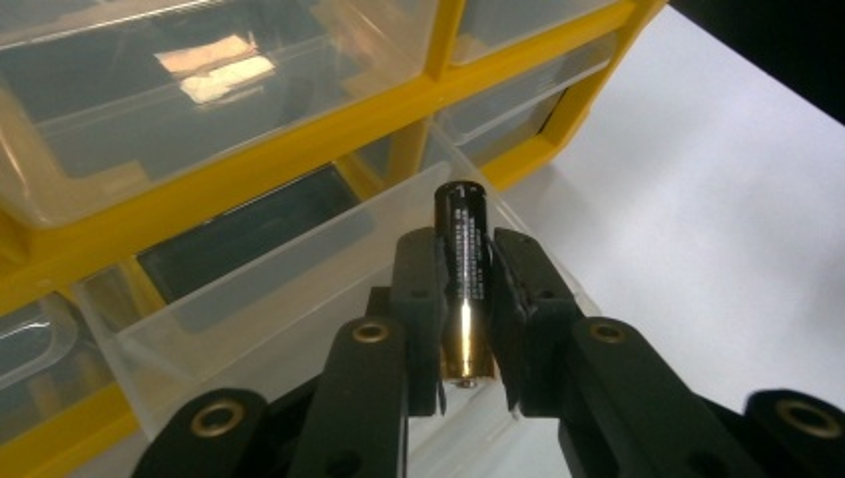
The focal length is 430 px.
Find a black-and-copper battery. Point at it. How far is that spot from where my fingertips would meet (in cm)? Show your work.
Where the fingertips would meet: at (459, 268), depth: about 11.4 cm
Black-and-copper battery: at (459, 196), depth: about 11.1 cm
Forward = object depth - fingertip depth = 11.1 - 11.4 = -0.3 cm
Right of the fingertips: about 0.0 cm
Down from the fingertips: about -1.9 cm
Total distance = sqrt(forward^2 + right^2 + down^2) = sqrt((-0.3)^2 + 0.0^2 + (-1.9)^2) = 1.9 cm
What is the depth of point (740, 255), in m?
0.298
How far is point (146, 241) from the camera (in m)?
0.111
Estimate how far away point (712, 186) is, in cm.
32.6
